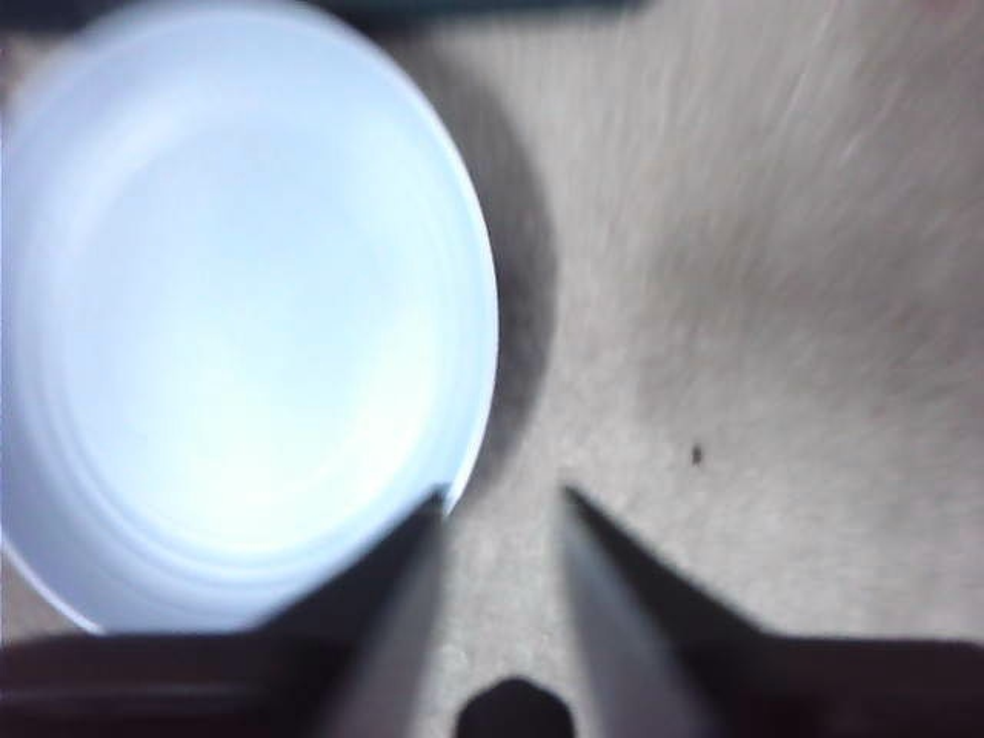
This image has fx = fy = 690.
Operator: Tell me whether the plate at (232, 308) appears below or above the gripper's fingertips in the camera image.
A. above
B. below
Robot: A
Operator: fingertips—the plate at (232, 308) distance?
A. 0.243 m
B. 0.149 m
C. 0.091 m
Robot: B
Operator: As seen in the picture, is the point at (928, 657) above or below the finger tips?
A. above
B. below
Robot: B
